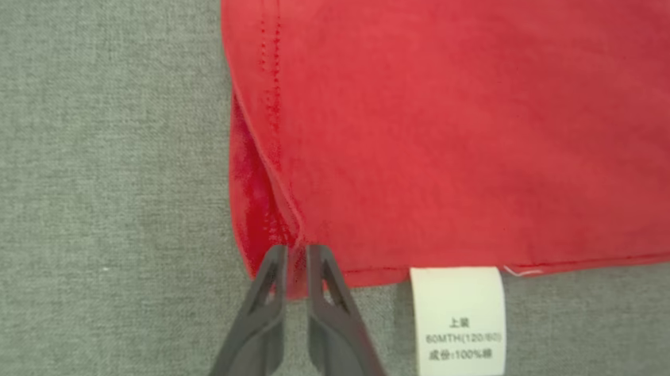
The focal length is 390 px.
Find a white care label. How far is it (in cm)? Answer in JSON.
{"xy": [457, 292], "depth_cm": 10.8}
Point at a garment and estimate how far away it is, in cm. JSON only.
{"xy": [517, 100], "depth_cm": 12.2}
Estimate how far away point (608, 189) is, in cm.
12.1
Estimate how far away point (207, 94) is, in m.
0.118
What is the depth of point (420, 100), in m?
0.121
